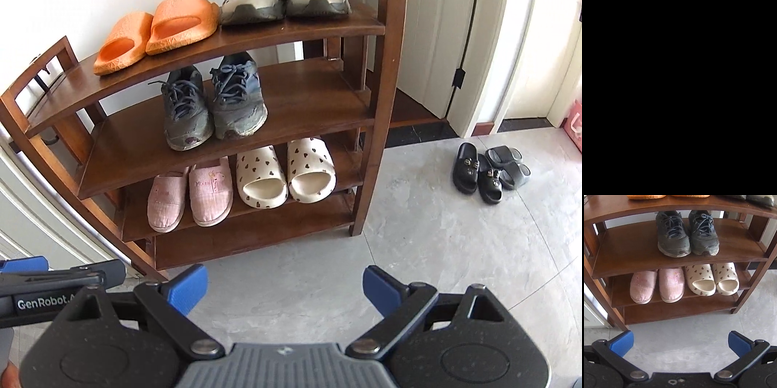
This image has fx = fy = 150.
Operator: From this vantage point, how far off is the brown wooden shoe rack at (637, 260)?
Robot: 0.445 meters
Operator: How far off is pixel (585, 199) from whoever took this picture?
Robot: 0.362 meters
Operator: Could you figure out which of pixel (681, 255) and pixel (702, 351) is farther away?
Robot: pixel (702, 351)
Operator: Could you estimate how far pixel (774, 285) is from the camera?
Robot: 1.057 meters
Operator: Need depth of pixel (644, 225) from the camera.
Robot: 0.562 meters
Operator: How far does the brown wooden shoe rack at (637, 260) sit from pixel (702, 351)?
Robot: 0.584 meters
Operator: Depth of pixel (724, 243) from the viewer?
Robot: 0.516 meters
